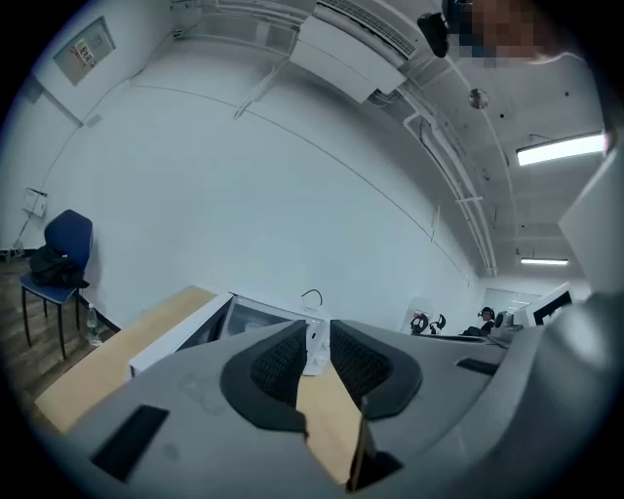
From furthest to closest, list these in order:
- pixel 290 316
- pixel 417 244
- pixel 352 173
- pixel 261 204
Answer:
1. pixel 417 244
2. pixel 352 173
3. pixel 261 204
4. pixel 290 316

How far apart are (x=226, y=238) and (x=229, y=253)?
3.95 inches

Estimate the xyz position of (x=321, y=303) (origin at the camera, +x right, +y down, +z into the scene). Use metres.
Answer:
(0.051, 0.432, 1.091)

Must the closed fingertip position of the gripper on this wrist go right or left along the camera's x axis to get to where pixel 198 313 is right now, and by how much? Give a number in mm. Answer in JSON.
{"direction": "left", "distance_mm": 232}

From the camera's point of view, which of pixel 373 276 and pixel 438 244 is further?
pixel 438 244

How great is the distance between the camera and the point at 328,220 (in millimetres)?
1110

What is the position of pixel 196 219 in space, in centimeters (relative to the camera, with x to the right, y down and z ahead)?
(-74.0, -17.5, 77.0)

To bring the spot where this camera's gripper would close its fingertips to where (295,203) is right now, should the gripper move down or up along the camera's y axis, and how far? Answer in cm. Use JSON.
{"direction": "up", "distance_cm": 37.0}

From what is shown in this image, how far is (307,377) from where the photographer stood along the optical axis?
0.441 m

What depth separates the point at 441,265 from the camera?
1851mm

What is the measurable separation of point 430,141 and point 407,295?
65.54 inches

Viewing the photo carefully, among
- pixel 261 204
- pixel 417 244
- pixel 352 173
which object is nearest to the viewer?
pixel 261 204

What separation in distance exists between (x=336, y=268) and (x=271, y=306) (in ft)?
2.521

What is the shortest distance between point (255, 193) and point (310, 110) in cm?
96.9

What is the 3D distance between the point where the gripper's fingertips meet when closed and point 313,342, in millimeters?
479

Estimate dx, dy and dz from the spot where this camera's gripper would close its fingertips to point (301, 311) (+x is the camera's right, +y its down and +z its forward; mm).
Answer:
(-53, 169, 377)

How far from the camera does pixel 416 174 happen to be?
5.296 ft

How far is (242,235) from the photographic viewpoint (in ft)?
2.895

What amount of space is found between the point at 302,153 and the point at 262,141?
31.5 centimetres

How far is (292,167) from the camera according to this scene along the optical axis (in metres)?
1.006

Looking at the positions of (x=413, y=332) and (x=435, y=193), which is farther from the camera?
(x=435, y=193)

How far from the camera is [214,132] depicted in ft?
2.535

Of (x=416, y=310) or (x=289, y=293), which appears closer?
(x=289, y=293)

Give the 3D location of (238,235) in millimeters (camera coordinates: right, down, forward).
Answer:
(-485, -78, 874)

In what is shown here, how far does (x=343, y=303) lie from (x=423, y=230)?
1416 millimetres

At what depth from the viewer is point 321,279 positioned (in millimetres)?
1091

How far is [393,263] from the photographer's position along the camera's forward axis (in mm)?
1387
